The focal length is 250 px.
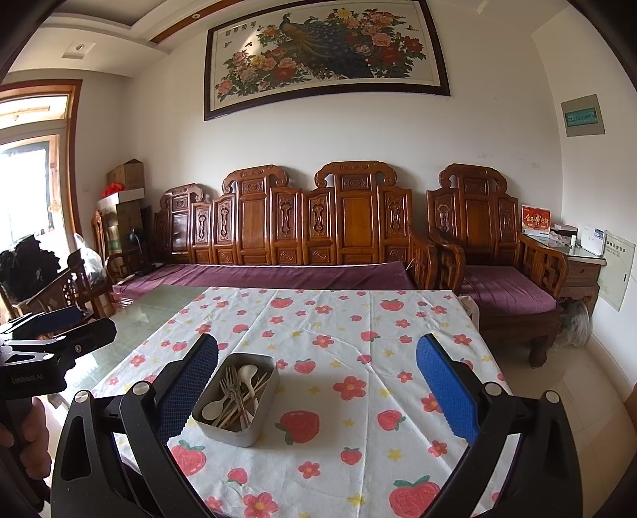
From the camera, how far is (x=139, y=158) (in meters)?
1.774

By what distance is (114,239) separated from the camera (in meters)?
1.570

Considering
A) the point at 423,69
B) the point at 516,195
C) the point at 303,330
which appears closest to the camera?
the point at 303,330

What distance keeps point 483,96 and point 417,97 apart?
0.518m

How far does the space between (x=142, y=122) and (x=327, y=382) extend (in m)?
2.697

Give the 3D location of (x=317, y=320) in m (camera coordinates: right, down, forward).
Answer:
(0.000, 0.158, 0.737)

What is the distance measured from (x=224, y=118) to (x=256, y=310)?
5.109 ft

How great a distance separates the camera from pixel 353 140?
4.676 ft

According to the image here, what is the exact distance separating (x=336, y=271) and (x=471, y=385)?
134.1cm

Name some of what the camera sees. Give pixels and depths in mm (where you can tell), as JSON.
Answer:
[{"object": "armchair", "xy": [506, 287], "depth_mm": 972}, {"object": "tin", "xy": [223, 428]}]

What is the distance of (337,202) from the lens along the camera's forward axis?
1511mm

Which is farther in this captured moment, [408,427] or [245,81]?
[245,81]

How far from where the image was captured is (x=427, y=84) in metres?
1.158

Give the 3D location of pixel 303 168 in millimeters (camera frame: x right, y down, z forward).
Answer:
(-94, -673, 1555)

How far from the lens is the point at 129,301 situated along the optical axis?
1356 mm

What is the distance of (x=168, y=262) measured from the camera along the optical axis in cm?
185.2

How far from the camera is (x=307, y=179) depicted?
1.570m

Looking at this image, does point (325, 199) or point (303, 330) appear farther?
point (325, 199)
